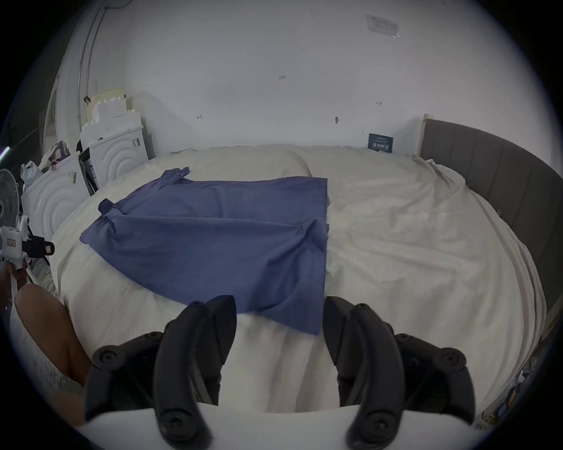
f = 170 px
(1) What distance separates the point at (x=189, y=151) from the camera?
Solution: Looks like 98.5 cm.
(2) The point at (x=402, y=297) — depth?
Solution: Maybe 15.7 cm.
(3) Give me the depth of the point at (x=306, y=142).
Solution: The depth is 100.7 cm.
